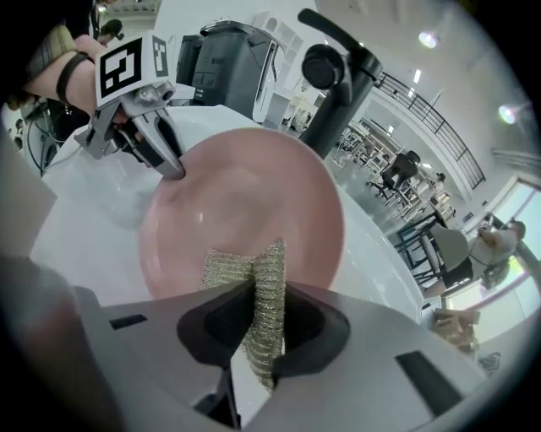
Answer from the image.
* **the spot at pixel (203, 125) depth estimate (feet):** 0.7
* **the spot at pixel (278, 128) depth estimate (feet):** 7.1
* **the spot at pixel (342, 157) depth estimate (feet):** 9.4
